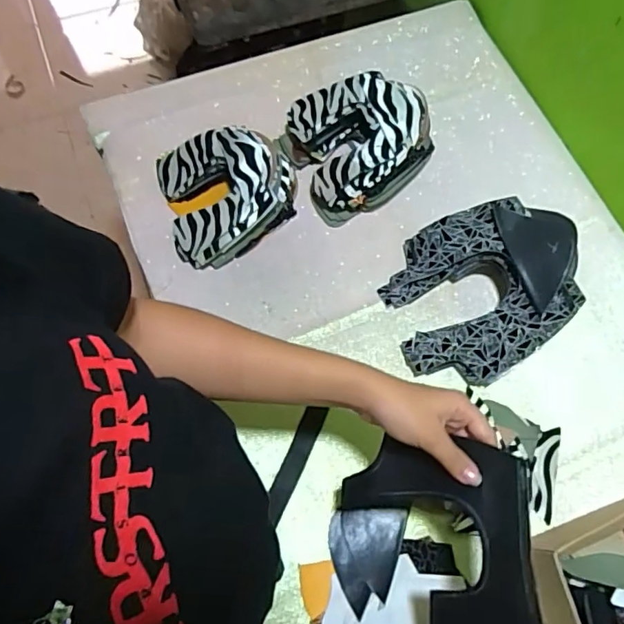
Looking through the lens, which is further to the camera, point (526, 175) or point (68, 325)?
point (526, 175)

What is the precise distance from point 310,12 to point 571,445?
75.8 centimetres

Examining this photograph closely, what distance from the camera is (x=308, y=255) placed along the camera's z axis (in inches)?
26.55

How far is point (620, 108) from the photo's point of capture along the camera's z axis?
63.3cm

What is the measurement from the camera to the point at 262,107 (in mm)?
727

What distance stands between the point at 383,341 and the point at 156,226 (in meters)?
0.325

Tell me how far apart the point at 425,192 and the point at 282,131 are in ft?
0.705

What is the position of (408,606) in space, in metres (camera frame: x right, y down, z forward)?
(0.095, 0.286, 0.502)

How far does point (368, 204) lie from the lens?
66.8cm

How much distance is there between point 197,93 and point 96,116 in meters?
0.140

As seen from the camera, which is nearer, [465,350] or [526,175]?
[465,350]

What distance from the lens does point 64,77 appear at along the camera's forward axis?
5.682 ft

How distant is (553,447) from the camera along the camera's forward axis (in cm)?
57.4

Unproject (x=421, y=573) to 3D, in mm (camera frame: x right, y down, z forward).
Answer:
(112, 265, 523)

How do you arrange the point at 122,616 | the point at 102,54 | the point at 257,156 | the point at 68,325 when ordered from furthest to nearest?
the point at 102,54, the point at 257,156, the point at 68,325, the point at 122,616

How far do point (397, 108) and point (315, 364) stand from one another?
38.8 cm

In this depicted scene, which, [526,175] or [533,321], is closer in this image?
[533,321]

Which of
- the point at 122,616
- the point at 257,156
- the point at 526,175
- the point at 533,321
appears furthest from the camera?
the point at 526,175

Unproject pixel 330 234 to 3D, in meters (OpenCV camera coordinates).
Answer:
(0.026, -0.101, 0.687)

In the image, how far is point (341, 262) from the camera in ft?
2.190

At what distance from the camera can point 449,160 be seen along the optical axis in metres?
0.731

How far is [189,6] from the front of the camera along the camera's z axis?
83.0cm

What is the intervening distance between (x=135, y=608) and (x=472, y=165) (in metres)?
0.672
